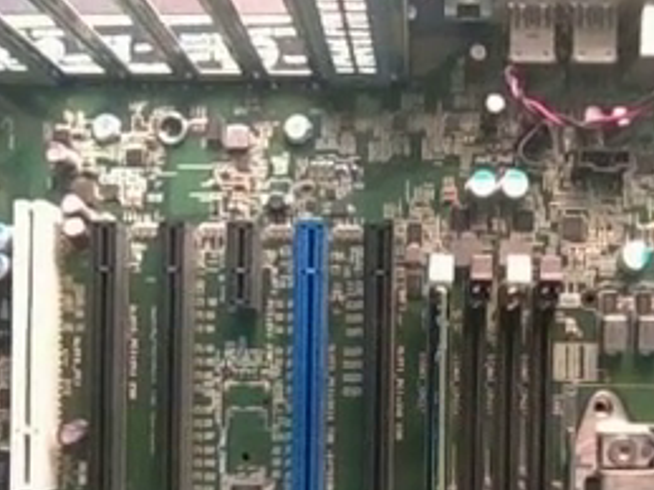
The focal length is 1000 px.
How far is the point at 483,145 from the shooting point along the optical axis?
0.306m

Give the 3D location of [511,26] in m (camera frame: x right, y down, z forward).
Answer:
(0.053, -0.062, 0.292)

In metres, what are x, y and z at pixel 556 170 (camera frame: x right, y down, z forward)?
(0.070, -0.022, 0.302)

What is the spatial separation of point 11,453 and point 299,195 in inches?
4.49

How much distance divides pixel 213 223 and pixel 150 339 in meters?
0.040

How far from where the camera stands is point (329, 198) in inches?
12.11

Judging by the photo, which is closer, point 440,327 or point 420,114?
point 440,327

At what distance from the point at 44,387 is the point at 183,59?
4.09 inches

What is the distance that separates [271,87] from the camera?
314 millimetres

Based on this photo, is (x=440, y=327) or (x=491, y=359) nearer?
(x=440, y=327)

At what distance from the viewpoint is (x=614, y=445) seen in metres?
0.283

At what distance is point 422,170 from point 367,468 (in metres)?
0.091

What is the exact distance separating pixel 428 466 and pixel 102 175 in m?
0.133

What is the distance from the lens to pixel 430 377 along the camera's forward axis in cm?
29.7

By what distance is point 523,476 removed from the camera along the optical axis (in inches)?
11.36

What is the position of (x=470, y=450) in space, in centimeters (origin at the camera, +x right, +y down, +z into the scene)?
(4.3, 6.2, 29.2)

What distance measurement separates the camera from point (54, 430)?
300 mm

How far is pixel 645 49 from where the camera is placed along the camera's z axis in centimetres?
27.7

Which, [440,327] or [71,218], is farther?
[71,218]

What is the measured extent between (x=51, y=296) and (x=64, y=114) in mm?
57

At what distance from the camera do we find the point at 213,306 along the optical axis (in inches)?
12.07
